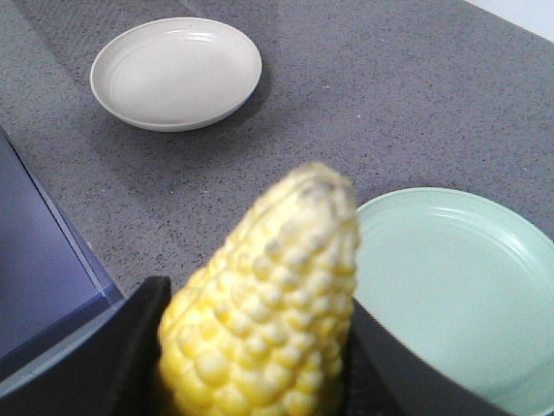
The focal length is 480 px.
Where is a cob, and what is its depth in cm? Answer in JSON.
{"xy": [254, 331], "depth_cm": 7.7}
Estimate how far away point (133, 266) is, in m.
0.421
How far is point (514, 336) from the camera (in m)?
0.369
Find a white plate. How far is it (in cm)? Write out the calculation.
Location: (171, 74)
Edge pixels: (90, 74), (260, 74)
Size in the image = 260 - 90 = 170 px
True size ≈ 19.3 cm
Distance from the camera = focal length * true size / size in the image = 480 * 19.3 / 170 = 54.5 cm
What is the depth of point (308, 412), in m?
0.079
